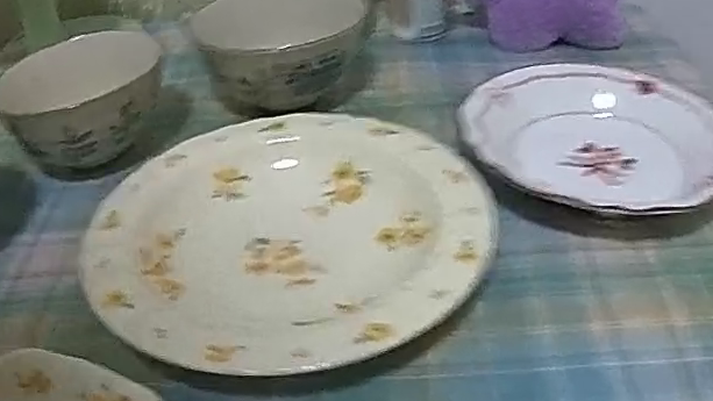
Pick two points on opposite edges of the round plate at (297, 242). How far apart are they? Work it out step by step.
True size ≈ 20.6 cm
Opposite edges: (83, 283), (495, 208)
Apparent size = √((495 - 83)² + (283 - 208)²) = 419 px
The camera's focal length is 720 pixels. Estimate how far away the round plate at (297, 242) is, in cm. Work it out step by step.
Distance = focal length · true size / apparent size = 720 · 20.6 / 419 = 35.4 cm
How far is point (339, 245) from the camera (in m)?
0.380
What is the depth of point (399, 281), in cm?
34.3
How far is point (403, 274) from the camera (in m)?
0.349
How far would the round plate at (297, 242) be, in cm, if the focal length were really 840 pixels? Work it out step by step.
Distance = focal length · true size / apparent size = 840 · 20.6 / 419 = 41.3 cm
